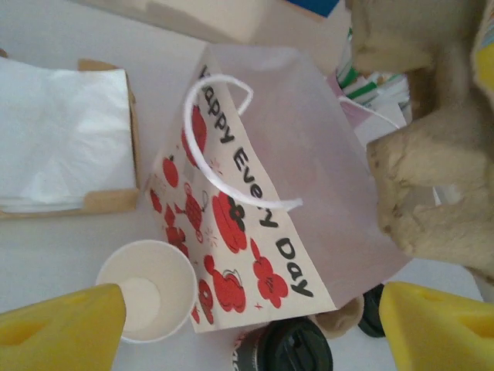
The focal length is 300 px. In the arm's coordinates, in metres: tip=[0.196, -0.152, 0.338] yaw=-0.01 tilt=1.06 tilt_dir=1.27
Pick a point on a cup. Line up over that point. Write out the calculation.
Cup: at (155, 276)
Where the gripper would land: (143, 341)
Error right in the image: about 0.014 m
Error up in the image: about 0.073 m
Image right, in the arm's axes = (cos(yaw), sin(yaw)) = (cos(-0.01), sin(-0.01)) = (1.000, -0.010)
Image up, in the arm's axes = (-sin(yaw), cos(yaw)) = (0.010, 1.000)
Move = error right * image right + error up * image up = 0.014 * (1.000, -0.010) + 0.073 * (0.010, 1.000) = (0.015, 0.073) m
New position = tip + move = (0.196, -0.152) + (0.015, 0.073) = (0.211, -0.079) m
Distance to move = sqrt(0.015^2 + 0.073^2) = 0.075 m
Lined up before the move (within 0.02 m)? 0.075 >= 0.02, so no
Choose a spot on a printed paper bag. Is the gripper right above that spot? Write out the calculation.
Printed paper bag: at (270, 263)
Where the gripper would land: (143, 341)
Error right in the image: about 0.068 m
Error up in the image: about 0.048 m
Image right, in the arm's axes = (cos(yaw), sin(yaw)) = (cos(-0.01), sin(-0.01)) = (1.000, -0.010)
Image up, in the arm's axes = (-sin(yaw), cos(yaw)) = (0.010, 1.000)
Move = error right * image right + error up * image up = 0.068 * (1.000, -0.010) + 0.048 * (0.010, 1.000) = (0.068, 0.047) m
New position = tip + move = (0.196, -0.152) + (0.068, 0.047) = (0.264, -0.105) m
Distance to move = sqrt(0.068^2 + 0.047^2) = 0.083 m
Lined up (within 0.02 m)? 0.083 >= 0.02, so no
